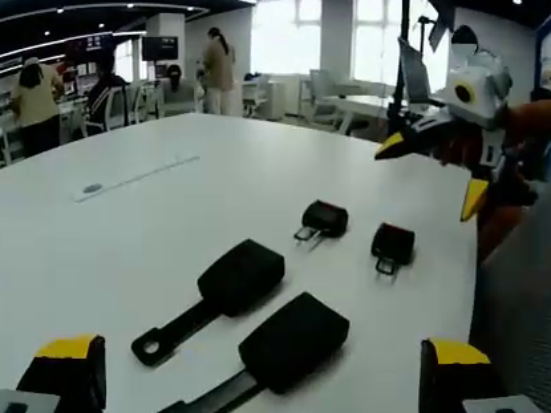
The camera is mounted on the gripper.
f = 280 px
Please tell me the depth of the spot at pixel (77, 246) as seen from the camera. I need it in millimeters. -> Roughly 305 millimeters from the viewpoint.
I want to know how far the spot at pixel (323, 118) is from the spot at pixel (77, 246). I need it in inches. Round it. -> approx 119 inches
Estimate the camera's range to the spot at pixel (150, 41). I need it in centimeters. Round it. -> Maybe 291 centimeters.
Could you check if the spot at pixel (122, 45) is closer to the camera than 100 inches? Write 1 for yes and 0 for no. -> 0
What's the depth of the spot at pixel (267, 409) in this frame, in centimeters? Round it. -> About 16 centimeters.
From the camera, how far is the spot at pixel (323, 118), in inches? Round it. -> Depth: 120 inches.
